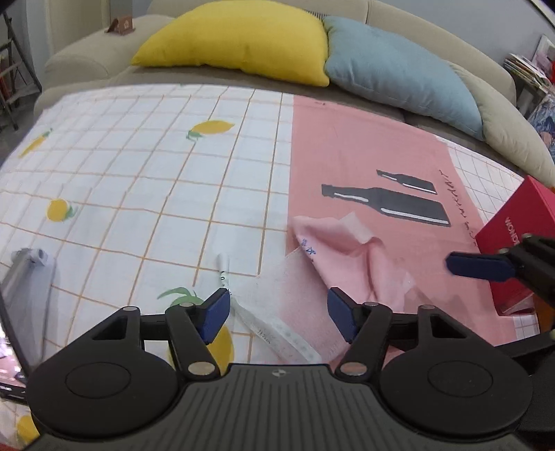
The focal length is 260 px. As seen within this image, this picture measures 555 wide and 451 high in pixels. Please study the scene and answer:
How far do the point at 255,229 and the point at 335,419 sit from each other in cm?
19.5

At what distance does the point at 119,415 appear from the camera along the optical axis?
0.037m

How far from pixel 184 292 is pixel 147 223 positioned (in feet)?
0.262

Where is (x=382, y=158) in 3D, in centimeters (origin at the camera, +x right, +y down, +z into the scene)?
(14.4, -10.3, 33.1)

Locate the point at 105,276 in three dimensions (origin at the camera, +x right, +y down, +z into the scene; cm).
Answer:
(-14.5, 3.7, 18.0)

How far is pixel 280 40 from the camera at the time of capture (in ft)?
1.290

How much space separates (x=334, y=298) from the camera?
0.128 metres

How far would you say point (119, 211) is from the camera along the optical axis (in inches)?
8.66

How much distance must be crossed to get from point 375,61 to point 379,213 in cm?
36.0

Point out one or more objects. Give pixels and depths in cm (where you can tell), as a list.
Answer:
- clear plastic bag (278, 312)
- red box (502, 231)
- pink table mat (354, 149): 33.1 cm
- white pen (222, 267): 20.4 cm
- lemon-print tablecloth (139, 173): 25.2 cm
- crumpled pink cloth (342, 250): 20.9 cm

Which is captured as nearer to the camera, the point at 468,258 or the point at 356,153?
the point at 468,258

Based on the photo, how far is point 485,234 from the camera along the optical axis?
0.250m

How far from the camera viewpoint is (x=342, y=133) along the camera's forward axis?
13.86 inches

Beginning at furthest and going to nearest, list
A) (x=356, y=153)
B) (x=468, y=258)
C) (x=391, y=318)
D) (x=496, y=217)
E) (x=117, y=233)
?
(x=356, y=153) → (x=496, y=217) → (x=117, y=233) → (x=468, y=258) → (x=391, y=318)

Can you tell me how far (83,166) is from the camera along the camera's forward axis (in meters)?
0.249

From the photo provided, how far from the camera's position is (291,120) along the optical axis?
351mm

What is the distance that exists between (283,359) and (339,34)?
2.069 ft

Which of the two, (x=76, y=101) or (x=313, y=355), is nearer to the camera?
(x=313, y=355)
